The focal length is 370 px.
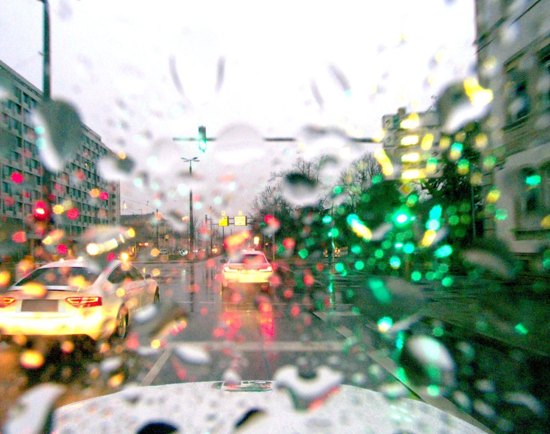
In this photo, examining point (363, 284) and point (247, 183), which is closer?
point (363, 284)

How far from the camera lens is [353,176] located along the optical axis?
1330 centimetres

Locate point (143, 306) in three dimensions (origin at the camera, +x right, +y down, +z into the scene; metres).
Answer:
(-2.65, 1.76, 6.99)

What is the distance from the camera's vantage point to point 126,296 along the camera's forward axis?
590 cm

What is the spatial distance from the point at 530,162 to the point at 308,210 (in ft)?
156

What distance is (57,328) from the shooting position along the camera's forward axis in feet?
14.8

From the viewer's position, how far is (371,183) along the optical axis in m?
13.2

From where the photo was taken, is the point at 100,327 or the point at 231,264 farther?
the point at 231,264

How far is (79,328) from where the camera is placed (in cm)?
460

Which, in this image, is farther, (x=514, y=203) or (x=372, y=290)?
(x=514, y=203)

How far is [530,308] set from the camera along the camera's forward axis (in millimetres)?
8462

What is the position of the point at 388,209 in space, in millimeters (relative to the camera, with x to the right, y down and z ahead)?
(3648, -188, 12796)

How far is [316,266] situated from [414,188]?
38.6 metres

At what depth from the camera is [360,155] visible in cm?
1311

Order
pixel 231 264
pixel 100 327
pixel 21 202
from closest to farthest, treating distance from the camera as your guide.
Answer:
pixel 100 327
pixel 231 264
pixel 21 202

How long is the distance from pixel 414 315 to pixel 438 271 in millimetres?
9485

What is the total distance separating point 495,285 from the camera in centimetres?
1255

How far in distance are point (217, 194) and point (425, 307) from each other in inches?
2258

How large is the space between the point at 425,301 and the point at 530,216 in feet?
19.8

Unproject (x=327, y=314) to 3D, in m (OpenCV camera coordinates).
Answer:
(1.16, 2.25, 8.59)

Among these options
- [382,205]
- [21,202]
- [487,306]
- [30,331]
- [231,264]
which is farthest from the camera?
[21,202]

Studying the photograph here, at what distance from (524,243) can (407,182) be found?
452 centimetres

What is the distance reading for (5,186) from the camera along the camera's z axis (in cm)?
5635
